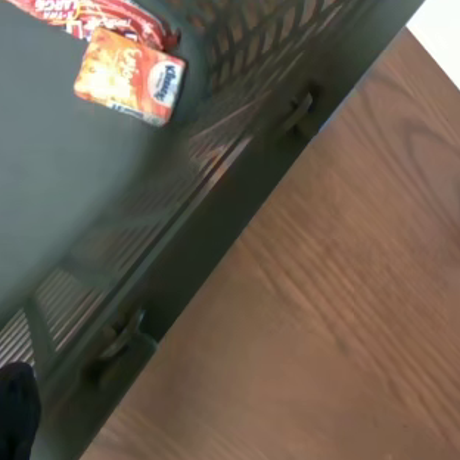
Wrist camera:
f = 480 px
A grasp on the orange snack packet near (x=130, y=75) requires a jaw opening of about 2.9 inches.
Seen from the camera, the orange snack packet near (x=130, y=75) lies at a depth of 14.3 inches.
